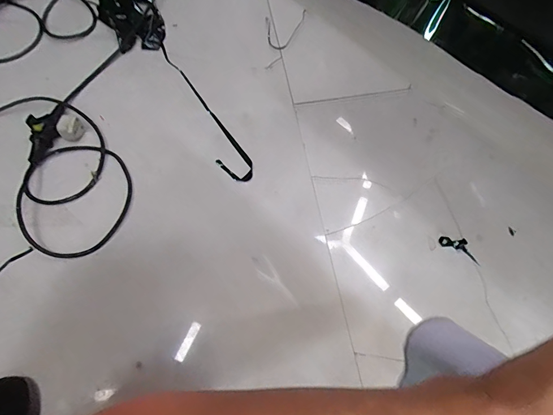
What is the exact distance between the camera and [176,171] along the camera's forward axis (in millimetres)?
675

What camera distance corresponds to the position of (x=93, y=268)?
58.3 cm

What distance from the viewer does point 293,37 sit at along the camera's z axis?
0.805 meters

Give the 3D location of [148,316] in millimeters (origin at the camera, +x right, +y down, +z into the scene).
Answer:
(-188, 160, 550)

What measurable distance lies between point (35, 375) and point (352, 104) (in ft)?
2.231

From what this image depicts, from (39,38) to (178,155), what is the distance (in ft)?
1.434

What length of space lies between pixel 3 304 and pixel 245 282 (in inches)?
14.24

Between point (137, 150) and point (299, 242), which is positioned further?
point (137, 150)

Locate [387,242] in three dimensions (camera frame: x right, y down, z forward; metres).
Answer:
(0.174, 0.055, 0.587)

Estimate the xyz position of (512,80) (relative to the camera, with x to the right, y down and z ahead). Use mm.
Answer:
(136, -73, 215)

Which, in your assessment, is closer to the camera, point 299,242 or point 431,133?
point 299,242

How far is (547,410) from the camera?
0.167 metres

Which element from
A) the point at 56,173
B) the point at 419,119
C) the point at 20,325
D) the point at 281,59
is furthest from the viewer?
the point at 281,59

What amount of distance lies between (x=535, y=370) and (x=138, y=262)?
525 millimetres

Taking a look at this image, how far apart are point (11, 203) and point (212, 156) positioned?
33.9 cm

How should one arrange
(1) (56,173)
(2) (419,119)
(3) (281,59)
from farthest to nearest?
1. (3) (281,59)
2. (2) (419,119)
3. (1) (56,173)

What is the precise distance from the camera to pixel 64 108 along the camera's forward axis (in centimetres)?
69.8

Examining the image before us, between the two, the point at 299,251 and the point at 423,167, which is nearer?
the point at 299,251

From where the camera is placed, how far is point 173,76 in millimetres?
753

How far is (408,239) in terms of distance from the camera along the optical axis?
59.0 centimetres

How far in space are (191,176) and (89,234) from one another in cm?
19.0

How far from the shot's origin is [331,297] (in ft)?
1.803

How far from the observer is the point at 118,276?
0.574 metres
